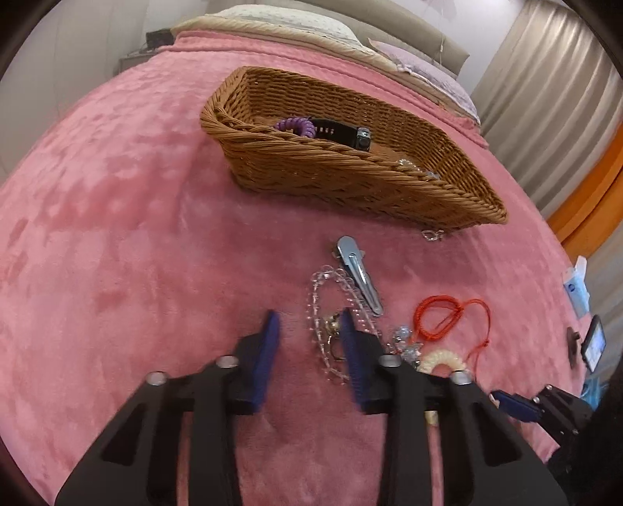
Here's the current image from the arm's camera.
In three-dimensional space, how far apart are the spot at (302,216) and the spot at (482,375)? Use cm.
19.0 cm
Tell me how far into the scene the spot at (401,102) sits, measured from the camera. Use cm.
66.4 cm
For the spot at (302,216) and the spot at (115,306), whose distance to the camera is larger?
the spot at (302,216)
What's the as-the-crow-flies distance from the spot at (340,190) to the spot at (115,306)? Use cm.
16.0 cm
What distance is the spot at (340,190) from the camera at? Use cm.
16.6 cm
